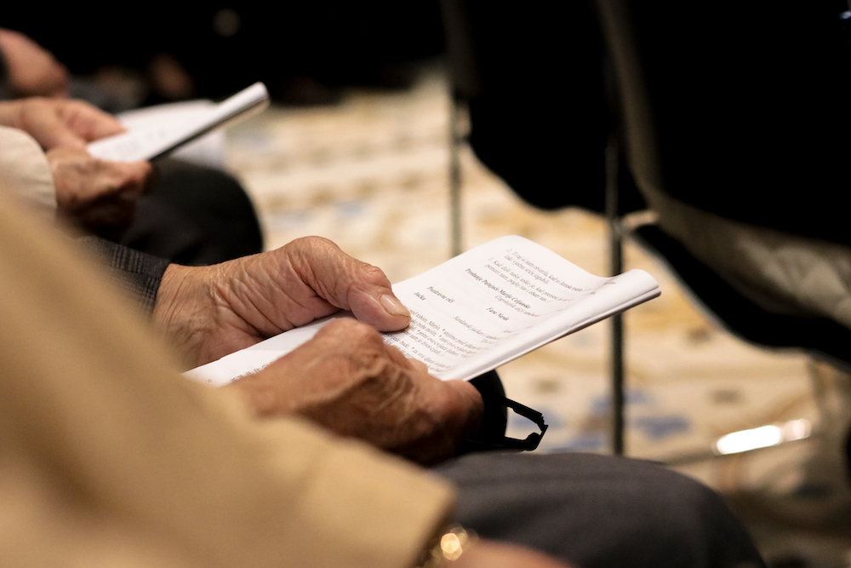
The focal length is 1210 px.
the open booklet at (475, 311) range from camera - 648 mm.
